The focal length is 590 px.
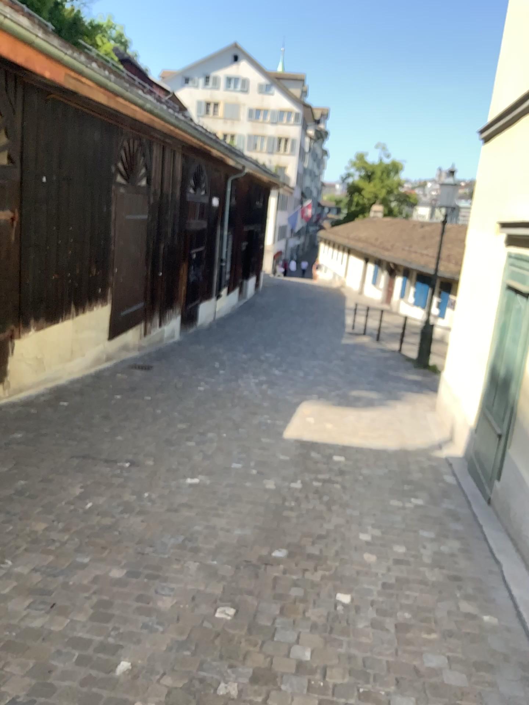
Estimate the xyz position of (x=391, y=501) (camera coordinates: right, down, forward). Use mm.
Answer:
(933, 1121, 4410)

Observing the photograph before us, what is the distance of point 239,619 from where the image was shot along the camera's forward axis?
8.81 ft

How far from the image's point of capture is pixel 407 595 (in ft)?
10.0

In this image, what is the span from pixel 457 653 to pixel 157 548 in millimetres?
1643

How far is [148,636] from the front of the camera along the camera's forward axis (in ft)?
8.21

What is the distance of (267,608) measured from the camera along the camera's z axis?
2.80 m

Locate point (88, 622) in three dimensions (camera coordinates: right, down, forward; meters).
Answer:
(-0.77, 1.18, 2.56)

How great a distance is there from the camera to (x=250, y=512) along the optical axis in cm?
402

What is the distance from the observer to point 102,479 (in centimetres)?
436

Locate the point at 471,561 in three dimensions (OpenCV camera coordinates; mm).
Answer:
(1213, 1249, 3504)

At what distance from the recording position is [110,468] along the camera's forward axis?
4.61 m

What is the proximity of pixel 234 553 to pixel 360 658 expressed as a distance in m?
1.06

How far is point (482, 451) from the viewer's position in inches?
189

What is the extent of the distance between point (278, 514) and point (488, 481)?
1.70 m

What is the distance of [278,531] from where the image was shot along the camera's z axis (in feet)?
12.2
